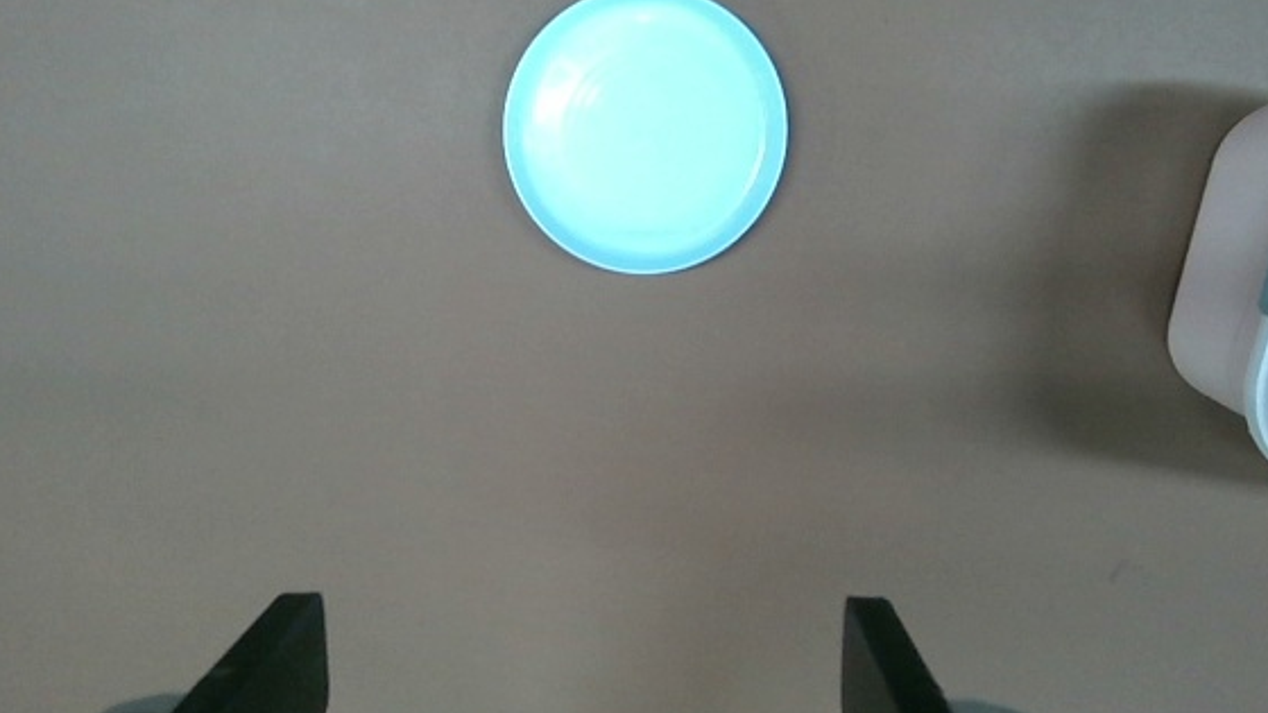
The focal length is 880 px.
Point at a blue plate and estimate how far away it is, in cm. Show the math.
Position in the image: (644, 100)
Opposite edges: (506, 129), (786, 129)
Apparent size = 786 - 506 = 280 px
Actual size ≈ 18.4 cm
Distance from the camera = focal length × actual size / apparent size = 880 × 18.4 / 280 = 57.8 cm
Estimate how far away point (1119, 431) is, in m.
0.610
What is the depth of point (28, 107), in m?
0.608
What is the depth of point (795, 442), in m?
0.623
